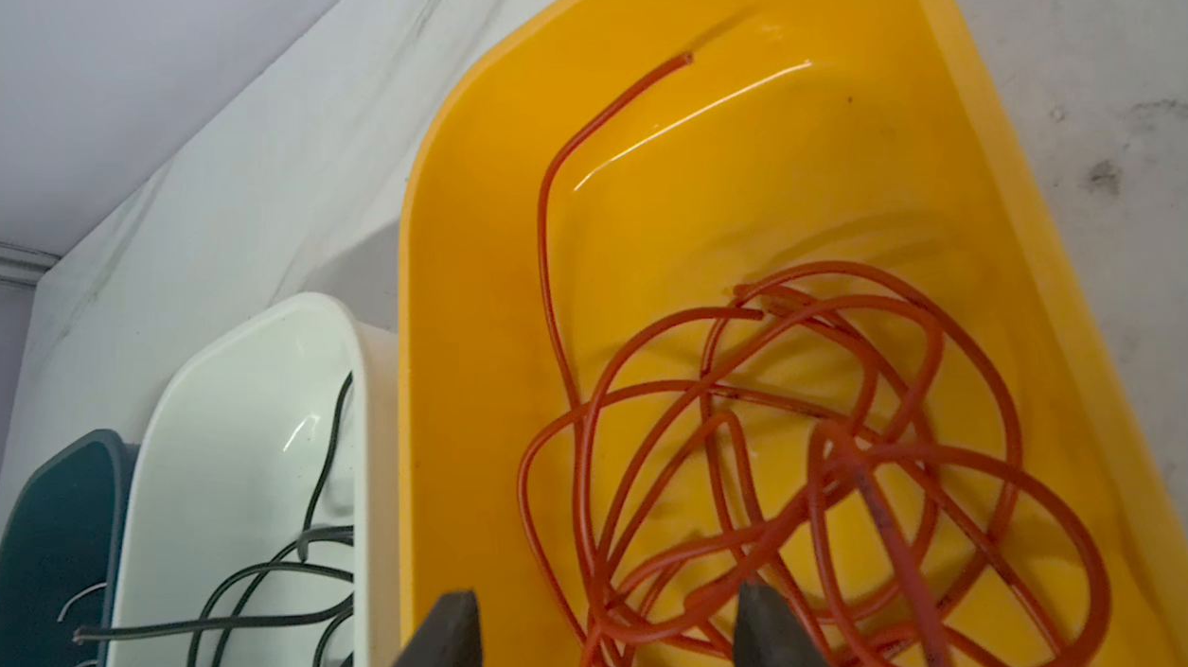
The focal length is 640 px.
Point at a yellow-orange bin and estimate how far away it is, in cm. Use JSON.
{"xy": [469, 395], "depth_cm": 20.2}
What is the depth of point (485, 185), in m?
0.222
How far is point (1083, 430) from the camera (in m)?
0.099
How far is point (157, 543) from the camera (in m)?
0.275
